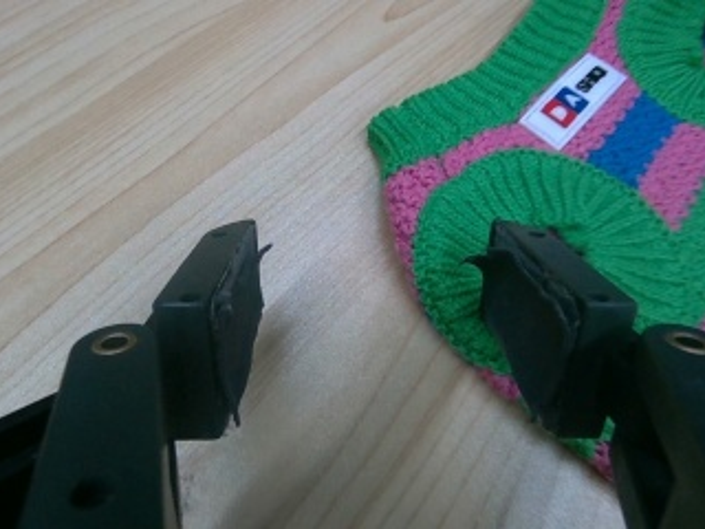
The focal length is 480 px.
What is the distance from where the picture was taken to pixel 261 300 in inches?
4.42

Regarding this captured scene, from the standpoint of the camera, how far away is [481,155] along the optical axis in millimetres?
131

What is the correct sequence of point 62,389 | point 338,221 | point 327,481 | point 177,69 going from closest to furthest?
1. point 62,389
2. point 327,481
3. point 338,221
4. point 177,69

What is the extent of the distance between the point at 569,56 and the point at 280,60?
9.0cm

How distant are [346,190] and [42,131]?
90 mm

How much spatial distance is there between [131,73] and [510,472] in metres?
0.152

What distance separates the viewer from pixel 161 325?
0.237 ft

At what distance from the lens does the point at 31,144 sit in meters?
0.132

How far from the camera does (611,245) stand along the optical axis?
121mm

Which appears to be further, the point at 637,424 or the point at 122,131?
the point at 122,131

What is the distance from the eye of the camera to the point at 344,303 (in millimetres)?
118

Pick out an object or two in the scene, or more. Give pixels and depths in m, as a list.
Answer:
- white label (573,102): 0.141 m

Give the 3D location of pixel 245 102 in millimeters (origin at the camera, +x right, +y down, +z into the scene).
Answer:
(-33, -49, 144)

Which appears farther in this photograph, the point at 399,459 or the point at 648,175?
the point at 648,175

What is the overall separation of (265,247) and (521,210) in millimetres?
67

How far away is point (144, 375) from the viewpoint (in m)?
0.062

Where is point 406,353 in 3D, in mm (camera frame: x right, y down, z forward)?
(13, 21, 114)

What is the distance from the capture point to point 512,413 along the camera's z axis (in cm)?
10.9
